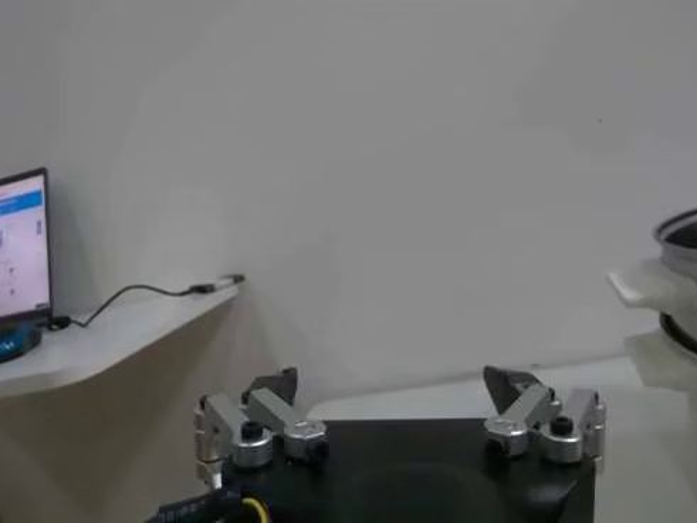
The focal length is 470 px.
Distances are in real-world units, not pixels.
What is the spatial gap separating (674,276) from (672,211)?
14.59 inches

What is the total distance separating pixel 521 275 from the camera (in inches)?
26.34

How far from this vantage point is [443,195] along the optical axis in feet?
2.210

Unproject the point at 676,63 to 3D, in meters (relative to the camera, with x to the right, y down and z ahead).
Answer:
(0.417, -0.251, 0.581)

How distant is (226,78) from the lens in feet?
2.339

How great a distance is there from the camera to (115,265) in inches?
31.86

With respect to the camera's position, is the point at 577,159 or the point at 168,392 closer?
the point at 577,159

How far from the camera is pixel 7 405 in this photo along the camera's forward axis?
35.98 inches

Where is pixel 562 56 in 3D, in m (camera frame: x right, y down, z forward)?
(0.283, -0.270, 0.609)

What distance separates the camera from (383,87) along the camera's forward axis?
0.665 metres

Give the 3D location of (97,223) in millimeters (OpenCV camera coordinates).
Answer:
(-424, -63, 804)

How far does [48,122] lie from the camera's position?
789 mm

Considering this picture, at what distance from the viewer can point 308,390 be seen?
77.5 cm

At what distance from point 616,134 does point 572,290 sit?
218 mm

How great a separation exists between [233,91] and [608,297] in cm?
62.5

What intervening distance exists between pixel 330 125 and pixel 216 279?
302 millimetres

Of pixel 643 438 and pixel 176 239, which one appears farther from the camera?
pixel 176 239

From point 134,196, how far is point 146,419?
15.69 inches

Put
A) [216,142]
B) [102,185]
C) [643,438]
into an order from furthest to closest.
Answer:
1. [102,185]
2. [216,142]
3. [643,438]

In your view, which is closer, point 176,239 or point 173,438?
point 176,239

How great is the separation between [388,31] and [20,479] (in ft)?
3.524

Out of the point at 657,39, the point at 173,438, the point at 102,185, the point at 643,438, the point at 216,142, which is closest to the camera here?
the point at 643,438

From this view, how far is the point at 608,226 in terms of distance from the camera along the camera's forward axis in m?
0.631
